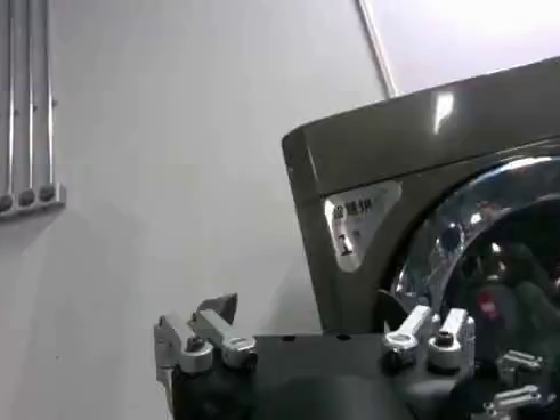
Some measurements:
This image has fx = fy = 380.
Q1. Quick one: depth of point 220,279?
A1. 4.6 feet

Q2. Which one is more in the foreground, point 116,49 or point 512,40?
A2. point 512,40

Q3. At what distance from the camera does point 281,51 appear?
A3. 5.3 feet

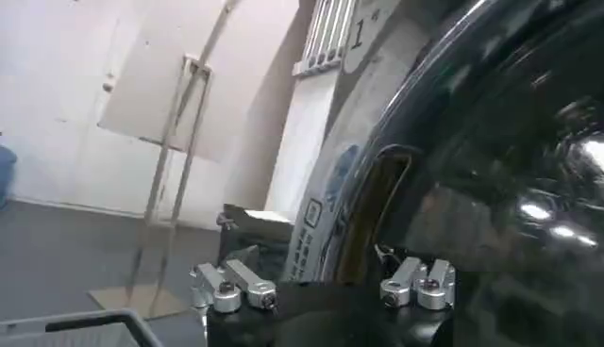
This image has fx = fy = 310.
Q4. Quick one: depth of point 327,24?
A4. 6.3 feet

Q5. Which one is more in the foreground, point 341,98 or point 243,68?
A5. point 341,98

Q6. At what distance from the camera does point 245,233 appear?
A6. 4.5 feet

